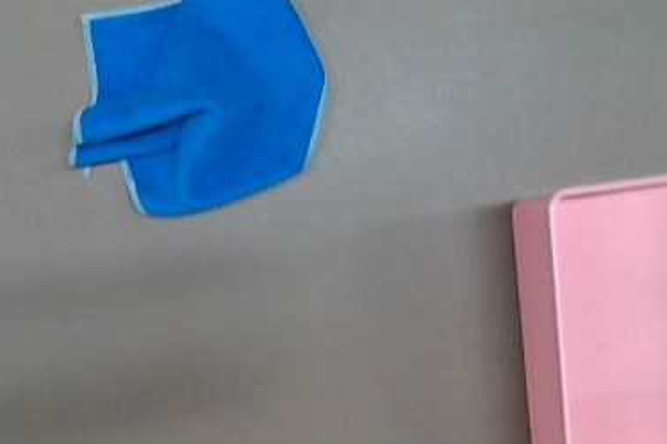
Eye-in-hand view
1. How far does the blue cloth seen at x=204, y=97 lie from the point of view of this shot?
The blue cloth seen at x=204, y=97 sits about 56.8 cm away.
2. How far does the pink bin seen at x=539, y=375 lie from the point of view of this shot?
The pink bin seen at x=539, y=375 sits about 58.6 cm away.
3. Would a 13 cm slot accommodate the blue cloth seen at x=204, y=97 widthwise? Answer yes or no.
No.
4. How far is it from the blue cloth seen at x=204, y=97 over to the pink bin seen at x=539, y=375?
That's roughly 36.6 cm.
